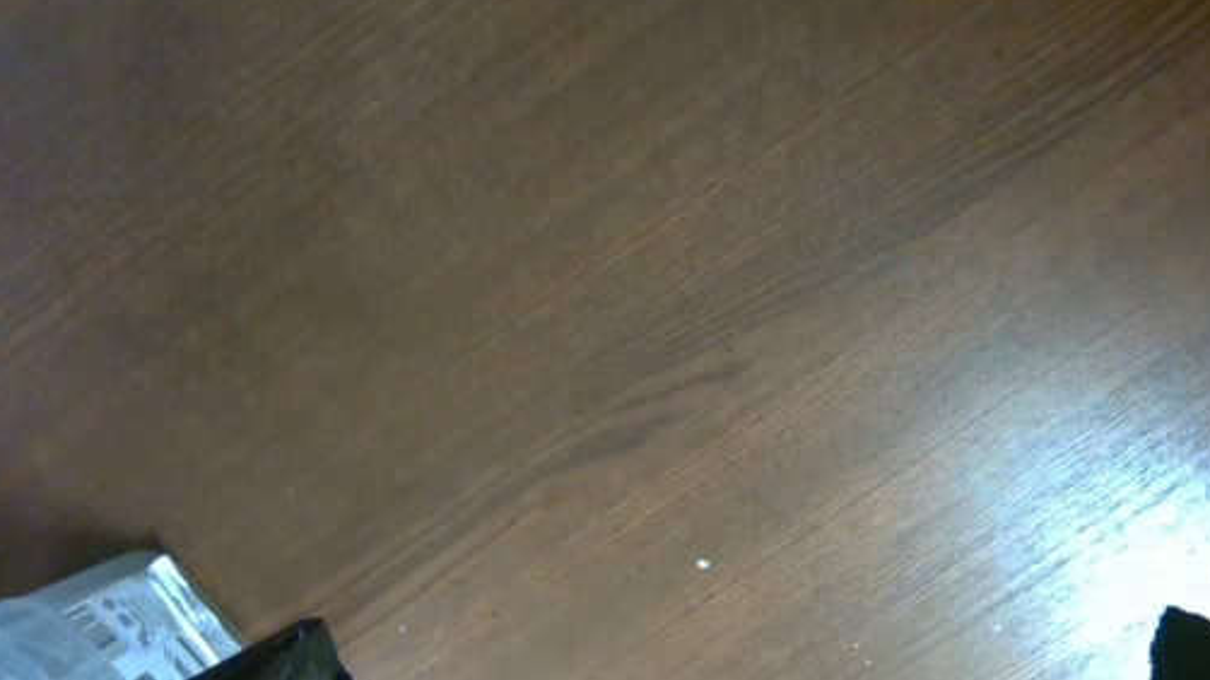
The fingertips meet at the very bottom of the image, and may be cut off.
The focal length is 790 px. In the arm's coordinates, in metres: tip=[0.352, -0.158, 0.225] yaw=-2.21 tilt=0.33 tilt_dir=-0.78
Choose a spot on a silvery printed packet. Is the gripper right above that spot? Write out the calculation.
Silvery printed packet: at (73, 642)
Where the gripper would land: (691, 404)
Error right in the image ~ -0.206 m
Error up in the image ~ -0.071 m
Image right, in the arm's axes = (cos(yaw), sin(yaw)) = (cos(-2.21), sin(-2.21)) = (-0.597, -0.803)
Image up, in the arm's axes = (-sin(yaw), cos(yaw)) = (0.803, -0.597)
Move = error right * image right + error up * image up = -0.206 * (-0.597, -0.803) + (-0.071) * (0.803, -0.597) = (0.066, 0.208) m
Goal = tip + move = (0.352, -0.158) + (0.066, 0.208) = (0.418, 0.050) m
Distance to move = sqrt(0.066**2 + 0.208**2) = 0.218 m
Lined up (within 0.02 m)? 0.218 >= 0.02, so no
